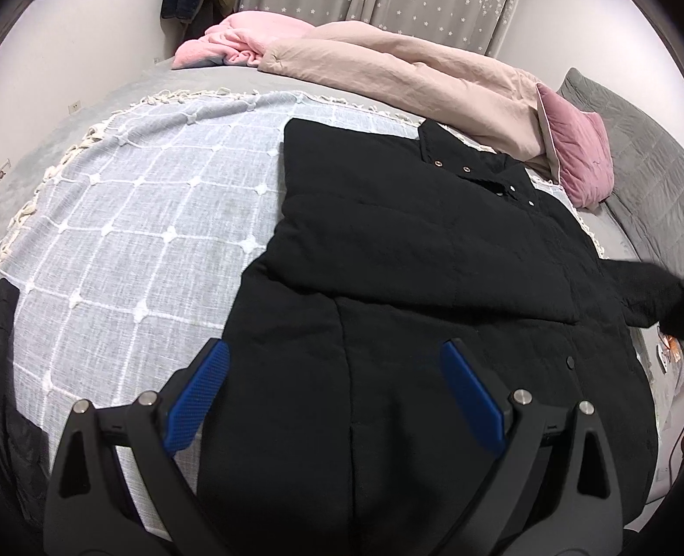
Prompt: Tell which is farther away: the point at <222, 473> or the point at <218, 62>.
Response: the point at <218, 62>

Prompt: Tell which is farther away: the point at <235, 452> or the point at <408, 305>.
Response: the point at <408, 305>

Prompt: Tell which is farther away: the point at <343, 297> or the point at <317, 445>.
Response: the point at <343, 297>

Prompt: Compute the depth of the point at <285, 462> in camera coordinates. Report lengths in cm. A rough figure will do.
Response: 10 cm

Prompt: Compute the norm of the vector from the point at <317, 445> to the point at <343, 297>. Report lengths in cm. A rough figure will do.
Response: 9 cm

